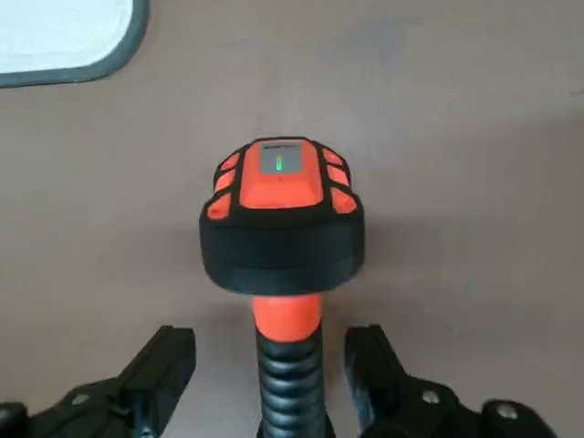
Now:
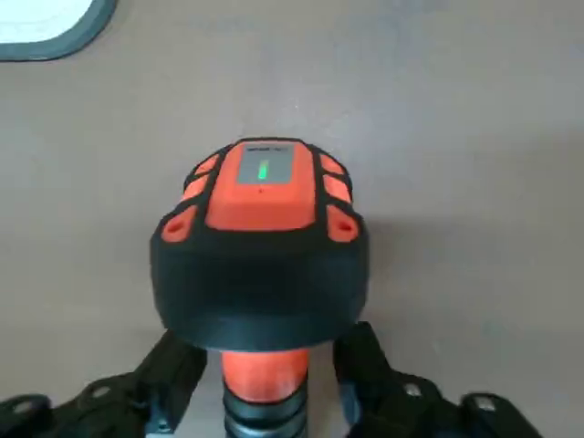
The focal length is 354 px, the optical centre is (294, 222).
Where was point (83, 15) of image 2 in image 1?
[117, 42]
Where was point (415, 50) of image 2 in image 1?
[397, 60]
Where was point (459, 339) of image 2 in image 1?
[443, 302]
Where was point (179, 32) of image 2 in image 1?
[198, 52]
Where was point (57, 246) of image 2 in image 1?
[101, 237]
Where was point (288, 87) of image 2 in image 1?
[292, 95]
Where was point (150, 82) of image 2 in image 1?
[175, 95]
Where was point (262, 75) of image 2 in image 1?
[269, 86]
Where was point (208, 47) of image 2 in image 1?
[223, 64]
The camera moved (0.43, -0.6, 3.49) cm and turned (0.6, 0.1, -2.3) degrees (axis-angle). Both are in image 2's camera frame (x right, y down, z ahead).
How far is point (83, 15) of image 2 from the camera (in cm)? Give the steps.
Same point in image 1: (117, 42)
Lens distortion: small
With the camera's turn undone = (117, 42) rotated by (-0.6, -0.1, 2.3) degrees = (124, 40)
Parallax in x = 124 - 83 = 41 px
Pixels from centre = 124 - 294 = -170 px
Depth = (focal length * move right - pixels from centre * move ahead) / parallax = (354 * 0.43 - (-170) * 3.49) / 41 = (152.22 - (-593.3)) / 41 = 745.52 / 41 = 18.2 cm
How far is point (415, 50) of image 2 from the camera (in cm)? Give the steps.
Same point in image 1: (397, 60)
Lens distortion: small
With the camera's turn undone = (397, 60) rotated by (-0.6, -0.1, 2.3) degrees = (402, 69)
Parallax in y = 69 - 50 = 19 px
Pixels from centre = 69 - 222 = -153 px
Depth = (focal length * move down - pixels from centre * move ahead) / parallax = (354 * (-0.6) - (-153) * 3.49) / 19 = (-212.4 - (-533.97)) / 19 = 321.57 / 19 = 16.9 cm
